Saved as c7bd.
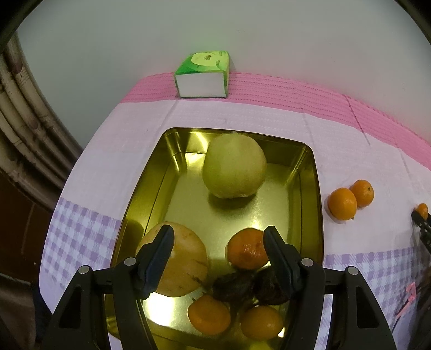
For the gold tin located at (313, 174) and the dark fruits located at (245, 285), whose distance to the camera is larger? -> When the gold tin located at (313, 174) and the dark fruits located at (245, 285) are compared by camera distance, the farther is the gold tin.
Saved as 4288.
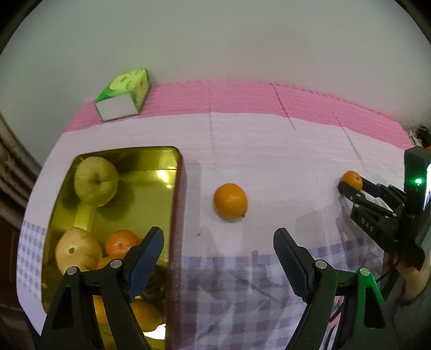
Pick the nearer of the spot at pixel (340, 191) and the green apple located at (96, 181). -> Between the spot at pixel (340, 191) and the green apple located at (96, 181), the one that comes first in depth is the green apple located at (96, 181).
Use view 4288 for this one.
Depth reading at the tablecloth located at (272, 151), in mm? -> The picture puts the tablecloth located at (272, 151) at a depth of 248 millimetres.
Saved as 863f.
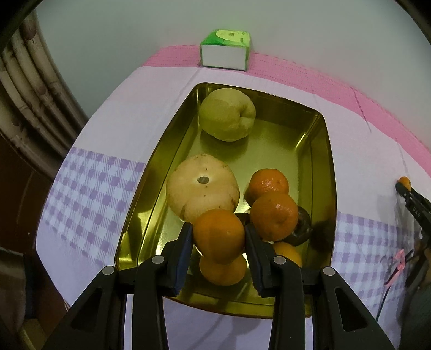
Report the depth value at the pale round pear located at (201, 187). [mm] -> The distance from the camera to the pale round pear located at (201, 187) comes out to 135 millimetres.
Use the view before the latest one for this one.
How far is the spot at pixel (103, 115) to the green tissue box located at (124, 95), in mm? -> Straight-line distance, the spot at pixel (103, 115) to the green tissue box located at (124, 95): 76 millimetres.
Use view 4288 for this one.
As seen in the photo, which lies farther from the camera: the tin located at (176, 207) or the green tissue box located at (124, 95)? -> Of the tin located at (176, 207) and the green tissue box located at (124, 95), the more distant from the viewpoint is the green tissue box.
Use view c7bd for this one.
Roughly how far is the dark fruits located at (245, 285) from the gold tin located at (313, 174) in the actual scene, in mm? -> The real-world distance between the dark fruits located at (245, 285) and the gold tin located at (313, 174) is approximately 125 millimetres.
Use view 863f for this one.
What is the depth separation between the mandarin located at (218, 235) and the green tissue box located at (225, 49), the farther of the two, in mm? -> From the camera, the green tissue box located at (225, 49) is more distant than the mandarin located at (218, 235) by 166 millimetres.
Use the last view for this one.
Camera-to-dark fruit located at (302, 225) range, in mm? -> The depth at the dark fruit located at (302, 225) is 141 millimetres.
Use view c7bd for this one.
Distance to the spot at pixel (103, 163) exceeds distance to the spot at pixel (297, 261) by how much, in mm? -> The spot at pixel (103, 163) is farther from the camera than the spot at pixel (297, 261) by 164 millimetres.
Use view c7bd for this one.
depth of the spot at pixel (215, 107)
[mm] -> The spot at pixel (215, 107) is at a depth of 286 millimetres.
